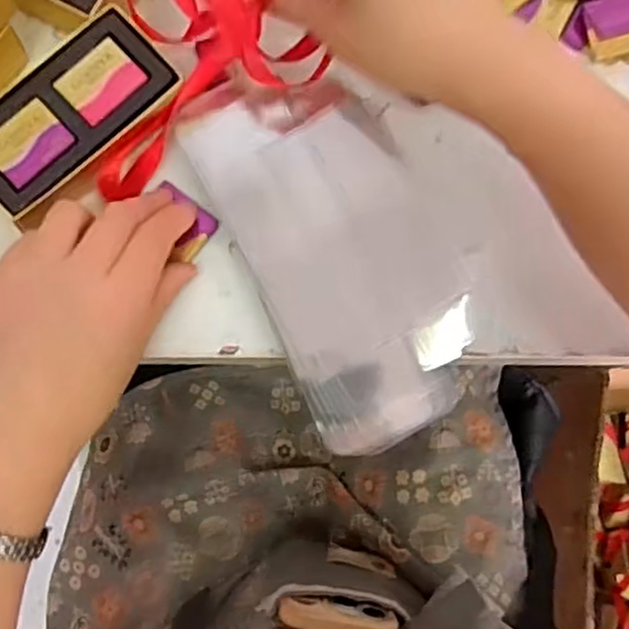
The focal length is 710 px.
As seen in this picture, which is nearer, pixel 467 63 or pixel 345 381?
pixel 467 63

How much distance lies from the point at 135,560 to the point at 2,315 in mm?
289

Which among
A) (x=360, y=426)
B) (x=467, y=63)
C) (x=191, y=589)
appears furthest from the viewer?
(x=191, y=589)

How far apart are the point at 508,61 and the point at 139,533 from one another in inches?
15.96

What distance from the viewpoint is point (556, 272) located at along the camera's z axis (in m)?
0.392

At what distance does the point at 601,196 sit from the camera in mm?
315

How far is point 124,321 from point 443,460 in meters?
0.322

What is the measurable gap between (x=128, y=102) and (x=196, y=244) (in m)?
0.079

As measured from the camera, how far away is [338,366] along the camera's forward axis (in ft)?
1.170

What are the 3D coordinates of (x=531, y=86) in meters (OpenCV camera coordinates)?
(0.088, -0.092, 0.313)

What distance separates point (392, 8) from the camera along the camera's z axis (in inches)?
12.39

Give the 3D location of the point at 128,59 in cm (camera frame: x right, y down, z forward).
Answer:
(-9.8, -12.8, 37.2)

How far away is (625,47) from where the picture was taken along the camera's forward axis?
16.33 inches

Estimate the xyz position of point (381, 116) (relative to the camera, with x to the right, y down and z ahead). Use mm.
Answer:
(34, -106, 408)

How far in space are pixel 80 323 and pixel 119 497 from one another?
10.45 inches

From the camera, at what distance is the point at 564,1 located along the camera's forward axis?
1.393 ft

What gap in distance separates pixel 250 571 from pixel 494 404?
0.246 metres

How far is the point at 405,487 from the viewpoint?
1.815ft

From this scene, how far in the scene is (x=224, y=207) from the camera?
374 millimetres

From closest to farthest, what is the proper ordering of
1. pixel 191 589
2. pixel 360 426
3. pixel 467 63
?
pixel 467 63 < pixel 360 426 < pixel 191 589

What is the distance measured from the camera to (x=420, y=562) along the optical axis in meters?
0.520
